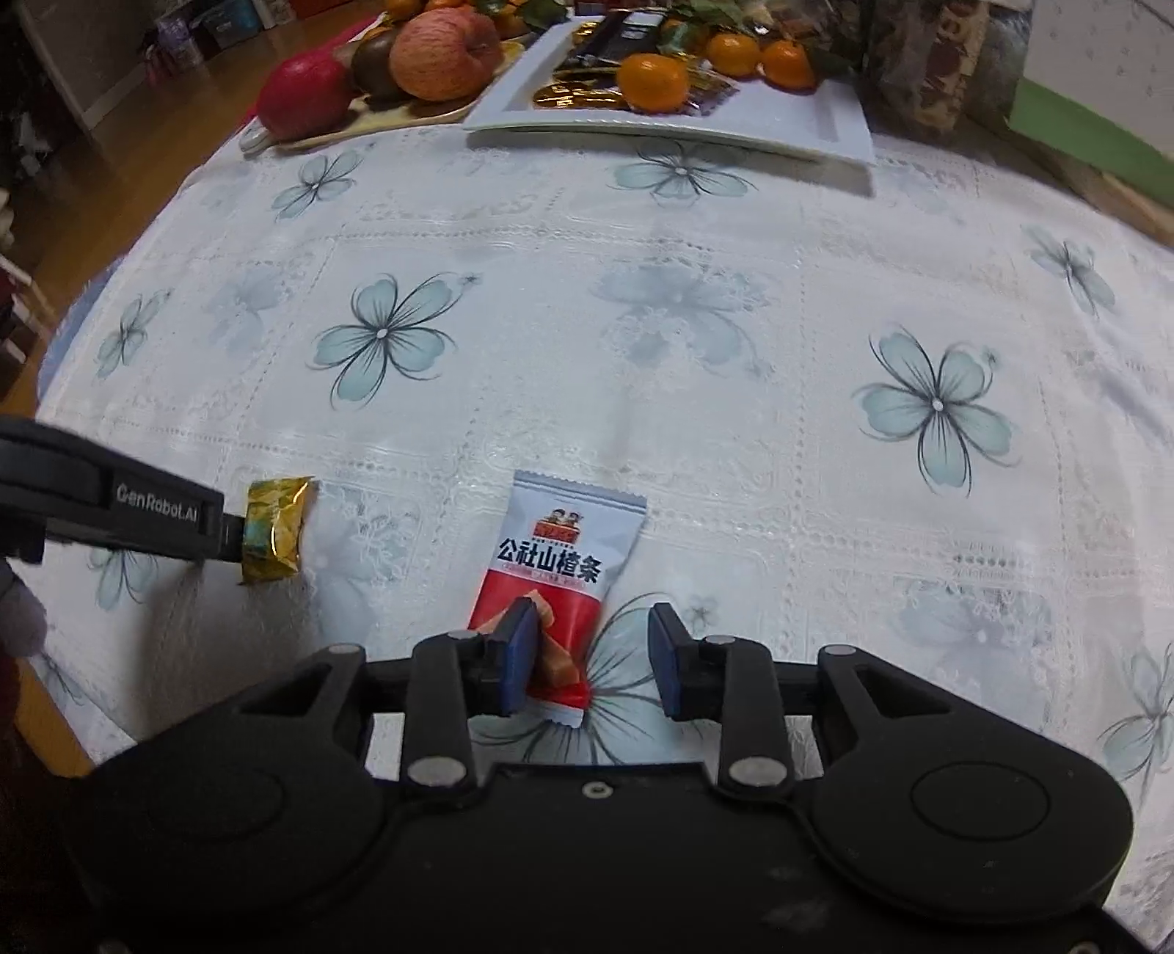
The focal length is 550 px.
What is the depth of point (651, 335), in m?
0.22
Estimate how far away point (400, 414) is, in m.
0.22
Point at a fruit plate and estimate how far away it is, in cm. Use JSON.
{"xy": [817, 124], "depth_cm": 27.6}
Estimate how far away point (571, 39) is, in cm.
34.2
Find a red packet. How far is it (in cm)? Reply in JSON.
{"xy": [564, 544], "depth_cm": 18.3}
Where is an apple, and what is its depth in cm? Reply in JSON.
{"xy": [446, 54], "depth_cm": 27.5}
